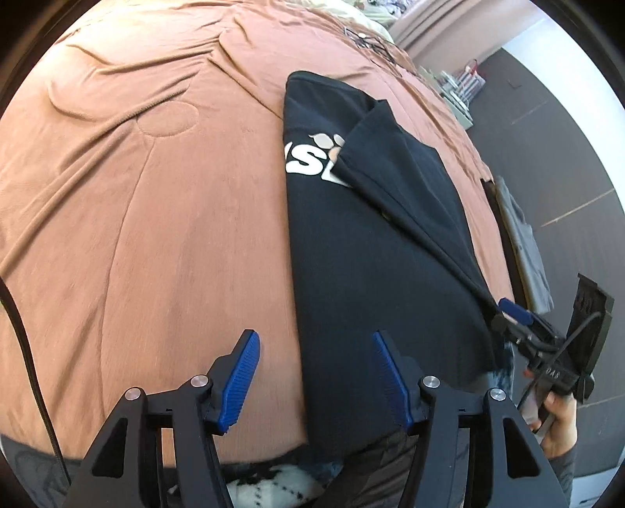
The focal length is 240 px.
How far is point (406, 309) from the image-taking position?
178 mm

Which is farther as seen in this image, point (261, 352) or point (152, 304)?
point (261, 352)

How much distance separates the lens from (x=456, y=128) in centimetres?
56.9

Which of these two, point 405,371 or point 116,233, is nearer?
point 405,371

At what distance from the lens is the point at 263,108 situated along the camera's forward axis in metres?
0.203

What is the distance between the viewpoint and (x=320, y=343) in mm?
144

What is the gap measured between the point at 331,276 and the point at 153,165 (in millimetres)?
151

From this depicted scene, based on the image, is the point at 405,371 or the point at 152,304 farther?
the point at 152,304

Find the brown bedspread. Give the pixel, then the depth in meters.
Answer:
(156, 219), 0.125 meters

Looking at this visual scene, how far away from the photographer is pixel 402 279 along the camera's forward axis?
0.602ft

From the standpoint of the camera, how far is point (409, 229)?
0.658 ft

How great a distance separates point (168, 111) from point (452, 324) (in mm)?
324

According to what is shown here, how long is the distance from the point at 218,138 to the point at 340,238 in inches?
5.11

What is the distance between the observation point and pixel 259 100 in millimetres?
204

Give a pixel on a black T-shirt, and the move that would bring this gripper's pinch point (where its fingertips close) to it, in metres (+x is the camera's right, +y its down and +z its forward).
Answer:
(375, 250), offset (0.048, -0.050, 0.050)

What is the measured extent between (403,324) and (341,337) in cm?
5.7

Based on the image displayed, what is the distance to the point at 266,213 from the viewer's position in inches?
6.48

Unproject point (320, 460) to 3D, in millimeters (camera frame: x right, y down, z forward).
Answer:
(4, 119, 116)

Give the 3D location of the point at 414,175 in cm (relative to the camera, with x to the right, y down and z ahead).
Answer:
(10.8, -10.2, 22.7)
